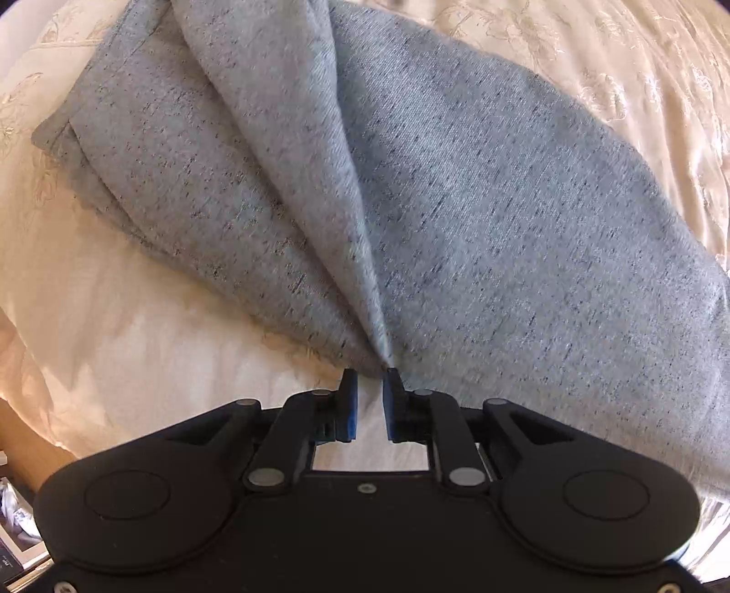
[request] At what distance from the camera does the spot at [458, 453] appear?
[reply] Roughly 6.9cm.
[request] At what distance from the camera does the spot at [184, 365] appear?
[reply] Roughly 18.2cm.
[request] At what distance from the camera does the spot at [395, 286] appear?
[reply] Roughly 15.7cm.
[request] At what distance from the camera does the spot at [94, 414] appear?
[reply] Roughly 17.9cm.
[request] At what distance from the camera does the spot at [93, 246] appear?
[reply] Roughly 18.6cm.
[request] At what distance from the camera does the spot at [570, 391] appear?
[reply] Roughly 16.0cm.
